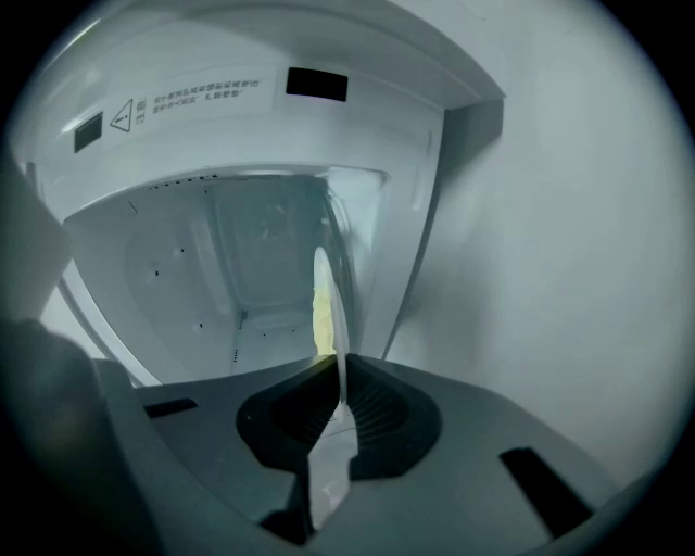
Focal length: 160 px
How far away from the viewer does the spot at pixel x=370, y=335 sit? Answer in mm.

Depth: 132 mm.

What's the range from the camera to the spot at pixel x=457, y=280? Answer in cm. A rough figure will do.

The depth is 9 cm.

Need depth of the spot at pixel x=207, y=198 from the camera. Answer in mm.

About 208 mm.

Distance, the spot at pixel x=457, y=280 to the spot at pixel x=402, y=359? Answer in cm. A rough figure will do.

They're about 10 cm apart.

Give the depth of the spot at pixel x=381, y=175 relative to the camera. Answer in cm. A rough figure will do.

Maybe 7 cm.

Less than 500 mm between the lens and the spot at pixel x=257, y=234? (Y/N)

Y.

